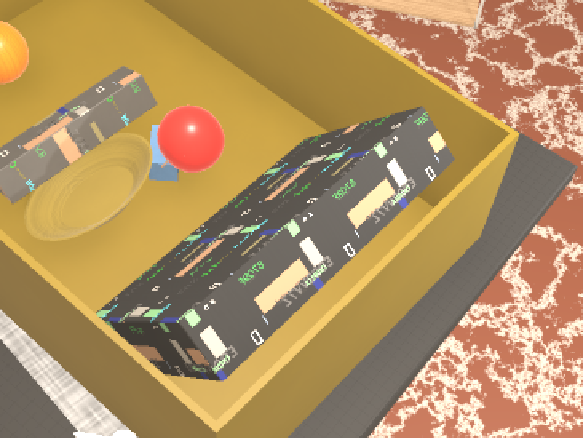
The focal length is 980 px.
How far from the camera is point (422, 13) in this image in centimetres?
250.9

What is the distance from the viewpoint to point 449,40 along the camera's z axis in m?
2.47

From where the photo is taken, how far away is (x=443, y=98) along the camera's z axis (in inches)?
36.80

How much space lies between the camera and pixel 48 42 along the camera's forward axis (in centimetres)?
116.0

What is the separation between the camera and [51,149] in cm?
100.1

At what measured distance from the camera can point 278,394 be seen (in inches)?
30.90

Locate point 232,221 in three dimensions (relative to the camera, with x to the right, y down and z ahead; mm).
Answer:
(-55, 2, 916)

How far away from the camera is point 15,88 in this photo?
111.5cm

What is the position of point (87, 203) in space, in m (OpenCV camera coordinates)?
(-0.208, -0.016, 1.003)

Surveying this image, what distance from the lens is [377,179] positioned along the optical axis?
0.85 metres

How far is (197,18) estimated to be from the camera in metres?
1.15
